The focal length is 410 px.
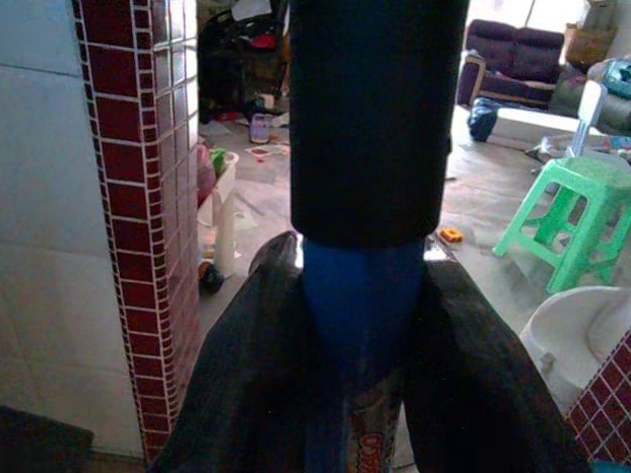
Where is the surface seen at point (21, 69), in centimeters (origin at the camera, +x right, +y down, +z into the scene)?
(-30.5, -17.4, 42.8)

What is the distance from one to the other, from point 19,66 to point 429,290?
1.696ft

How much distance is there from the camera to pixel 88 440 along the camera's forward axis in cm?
79.7

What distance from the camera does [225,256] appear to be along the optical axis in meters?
1.288

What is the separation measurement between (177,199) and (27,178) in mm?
174

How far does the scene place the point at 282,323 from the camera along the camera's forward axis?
6.3 cm

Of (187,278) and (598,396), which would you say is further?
(598,396)

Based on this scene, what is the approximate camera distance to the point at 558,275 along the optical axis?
143.4 centimetres

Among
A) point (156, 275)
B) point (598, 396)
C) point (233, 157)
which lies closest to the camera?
point (156, 275)

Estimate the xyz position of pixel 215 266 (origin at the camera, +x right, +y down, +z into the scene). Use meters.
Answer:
(-0.311, 0.093, 1.297)

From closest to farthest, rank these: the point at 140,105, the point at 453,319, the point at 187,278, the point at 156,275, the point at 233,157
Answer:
the point at 453,319
the point at 140,105
the point at 156,275
the point at 187,278
the point at 233,157

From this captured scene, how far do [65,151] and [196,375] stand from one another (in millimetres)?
507

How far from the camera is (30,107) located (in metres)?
0.450

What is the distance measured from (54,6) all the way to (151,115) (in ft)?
0.410

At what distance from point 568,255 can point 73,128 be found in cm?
148.9

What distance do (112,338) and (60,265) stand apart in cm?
14.1

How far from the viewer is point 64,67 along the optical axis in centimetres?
42.2

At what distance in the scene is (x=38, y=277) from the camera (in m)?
0.591

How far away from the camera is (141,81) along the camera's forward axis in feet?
1.405

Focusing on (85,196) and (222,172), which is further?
(222,172)

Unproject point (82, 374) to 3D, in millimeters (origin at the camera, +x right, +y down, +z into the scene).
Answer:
(-391, 231, 700)

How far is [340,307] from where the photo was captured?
0.215ft

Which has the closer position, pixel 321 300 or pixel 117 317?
pixel 321 300
